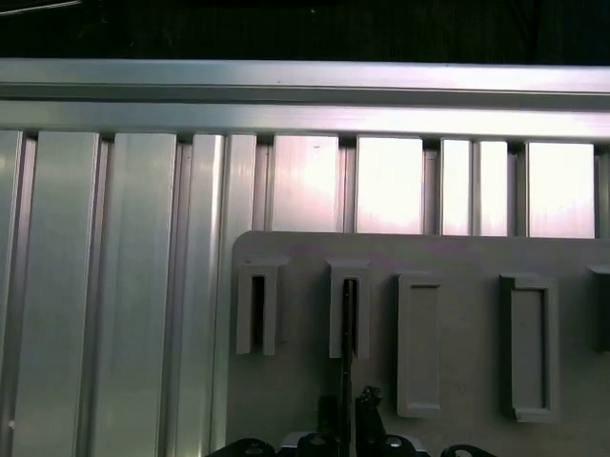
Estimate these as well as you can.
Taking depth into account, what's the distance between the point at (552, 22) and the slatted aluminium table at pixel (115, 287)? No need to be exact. 120cm
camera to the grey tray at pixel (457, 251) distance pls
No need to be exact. 17cm
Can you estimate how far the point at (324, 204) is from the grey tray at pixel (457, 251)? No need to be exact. 6cm
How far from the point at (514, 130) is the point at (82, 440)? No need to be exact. 25cm
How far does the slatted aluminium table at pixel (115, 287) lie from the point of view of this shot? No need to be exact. 18cm
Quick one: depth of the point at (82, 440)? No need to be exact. 17cm
